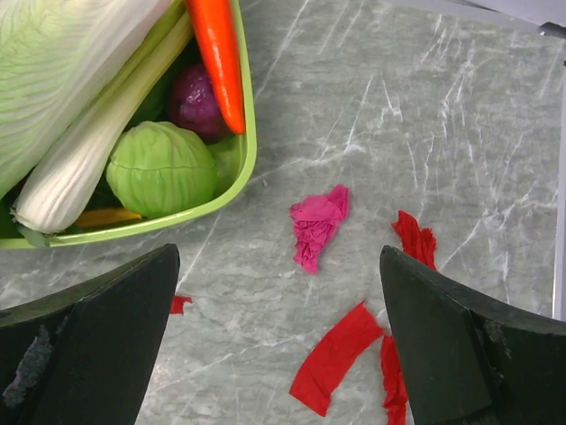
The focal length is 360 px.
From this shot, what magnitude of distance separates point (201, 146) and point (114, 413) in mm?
258

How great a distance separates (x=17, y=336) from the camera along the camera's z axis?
64 mm

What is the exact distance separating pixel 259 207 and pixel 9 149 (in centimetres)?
21.9

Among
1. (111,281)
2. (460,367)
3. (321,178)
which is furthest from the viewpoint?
(321,178)

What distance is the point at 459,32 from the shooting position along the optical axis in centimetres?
43.2

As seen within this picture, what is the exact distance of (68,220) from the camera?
295mm

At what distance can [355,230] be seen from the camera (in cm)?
38.8

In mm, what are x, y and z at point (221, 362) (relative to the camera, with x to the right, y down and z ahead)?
(-63, 152, 361)

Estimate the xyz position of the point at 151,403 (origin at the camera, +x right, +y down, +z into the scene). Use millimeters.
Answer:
(-130, 190, 353)

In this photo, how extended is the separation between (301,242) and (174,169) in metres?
0.150

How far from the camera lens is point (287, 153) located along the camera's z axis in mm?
398

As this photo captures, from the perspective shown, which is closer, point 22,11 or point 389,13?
point 22,11

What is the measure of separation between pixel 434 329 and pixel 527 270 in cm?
38.3

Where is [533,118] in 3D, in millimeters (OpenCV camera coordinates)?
(304, -114, 419)

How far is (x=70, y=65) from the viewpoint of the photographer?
9.90 inches

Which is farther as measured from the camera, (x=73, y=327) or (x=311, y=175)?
(x=311, y=175)

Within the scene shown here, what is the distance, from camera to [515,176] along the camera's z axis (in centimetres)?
40.6

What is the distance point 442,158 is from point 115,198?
362mm

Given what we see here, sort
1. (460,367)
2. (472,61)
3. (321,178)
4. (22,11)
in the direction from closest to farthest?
(460,367) → (22,11) → (321,178) → (472,61)

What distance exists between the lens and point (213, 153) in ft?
1.257

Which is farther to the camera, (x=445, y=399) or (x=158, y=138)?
(x=158, y=138)

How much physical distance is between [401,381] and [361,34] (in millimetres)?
392

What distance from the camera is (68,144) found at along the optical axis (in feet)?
0.940
